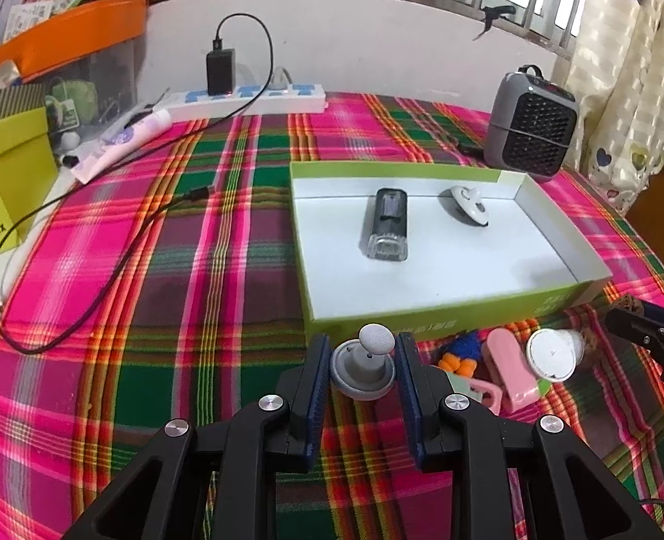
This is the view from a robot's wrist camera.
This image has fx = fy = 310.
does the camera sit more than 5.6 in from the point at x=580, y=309 Yep.
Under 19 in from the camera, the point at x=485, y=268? Yep.
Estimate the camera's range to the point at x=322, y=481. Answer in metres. 0.121
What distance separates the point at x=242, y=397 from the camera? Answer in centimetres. 14.7
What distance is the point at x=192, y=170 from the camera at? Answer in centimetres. 28.2
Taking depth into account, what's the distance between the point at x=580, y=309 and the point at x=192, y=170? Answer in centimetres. 37.7
